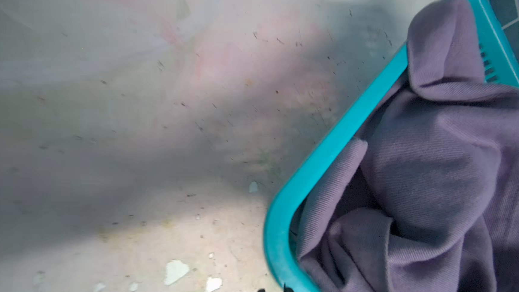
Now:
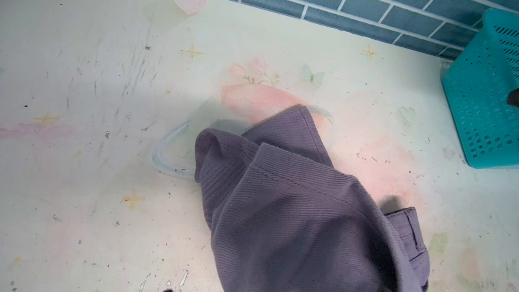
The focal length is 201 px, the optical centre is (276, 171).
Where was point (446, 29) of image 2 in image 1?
out of view
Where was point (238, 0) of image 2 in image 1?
out of view
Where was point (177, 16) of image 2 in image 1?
out of view
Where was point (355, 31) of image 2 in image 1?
out of view
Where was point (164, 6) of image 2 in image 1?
out of view
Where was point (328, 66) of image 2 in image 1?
out of view
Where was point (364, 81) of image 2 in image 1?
out of view
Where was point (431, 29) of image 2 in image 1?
out of view
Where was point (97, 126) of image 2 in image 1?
out of view
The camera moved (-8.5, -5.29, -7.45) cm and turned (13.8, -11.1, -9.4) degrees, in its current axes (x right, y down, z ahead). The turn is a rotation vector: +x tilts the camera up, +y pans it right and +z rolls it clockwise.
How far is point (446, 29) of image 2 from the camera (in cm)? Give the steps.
Same point in image 1: out of view, so can't triangulate
Depth by eye: about 41.1 cm
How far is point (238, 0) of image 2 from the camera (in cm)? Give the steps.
Same point in image 1: out of view, so can't triangulate
Depth by eye: about 34.2 cm
